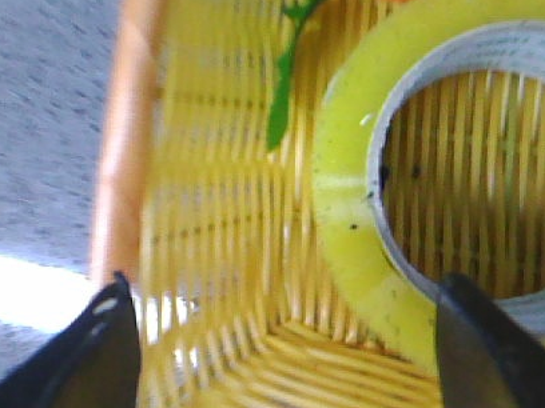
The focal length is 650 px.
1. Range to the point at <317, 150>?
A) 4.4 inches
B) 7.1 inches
B)
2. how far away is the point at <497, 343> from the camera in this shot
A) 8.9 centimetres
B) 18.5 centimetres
A)
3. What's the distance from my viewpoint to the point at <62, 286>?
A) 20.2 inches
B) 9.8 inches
B)
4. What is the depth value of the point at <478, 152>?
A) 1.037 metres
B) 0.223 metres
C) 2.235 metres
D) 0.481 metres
B)
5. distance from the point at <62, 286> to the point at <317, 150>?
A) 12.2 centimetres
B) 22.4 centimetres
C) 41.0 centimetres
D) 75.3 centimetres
A)
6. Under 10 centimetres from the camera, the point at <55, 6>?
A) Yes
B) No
B)
